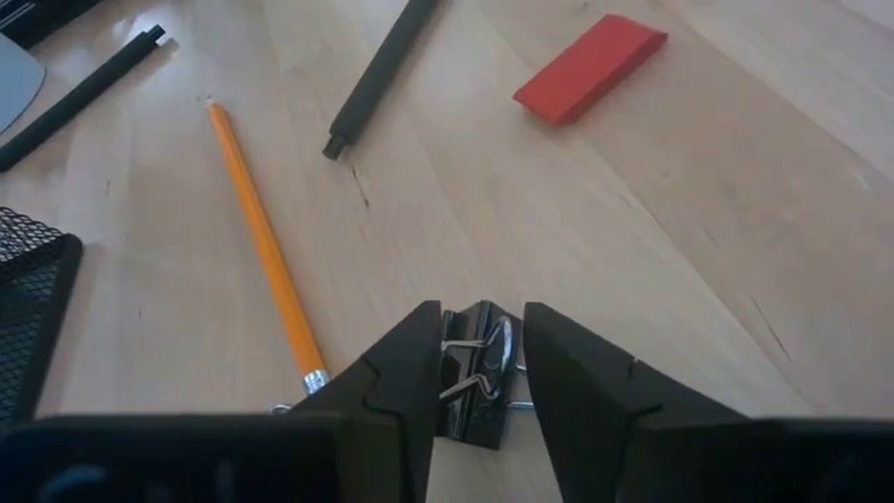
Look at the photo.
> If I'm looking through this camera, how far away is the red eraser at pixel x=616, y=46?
Approximately 14.6 centimeters.
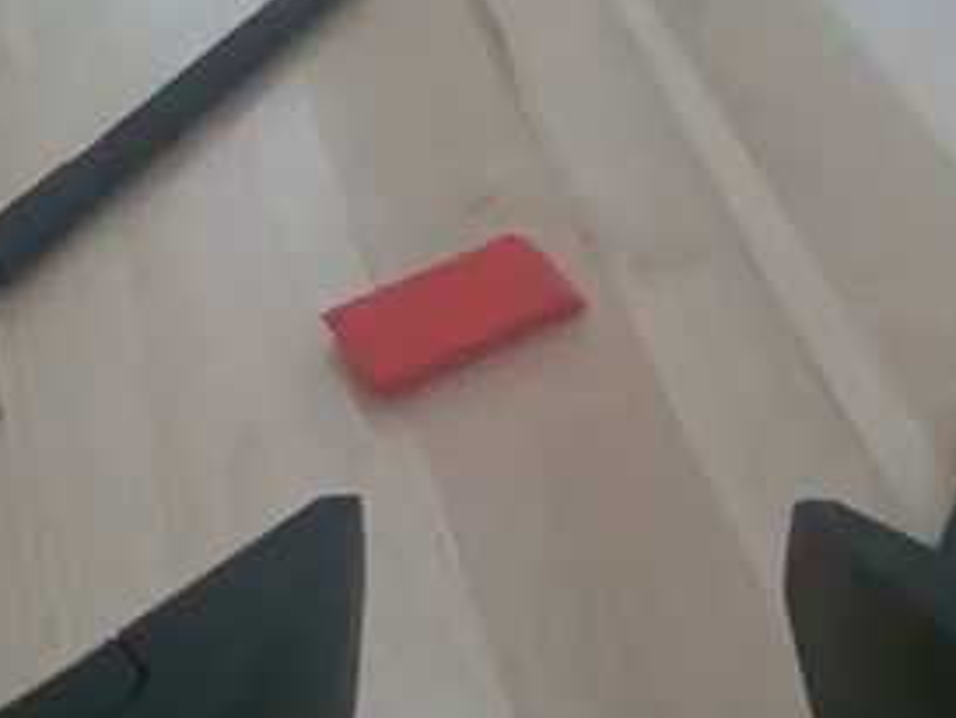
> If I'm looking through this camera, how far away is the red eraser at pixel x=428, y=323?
Approximately 21.9 centimeters.
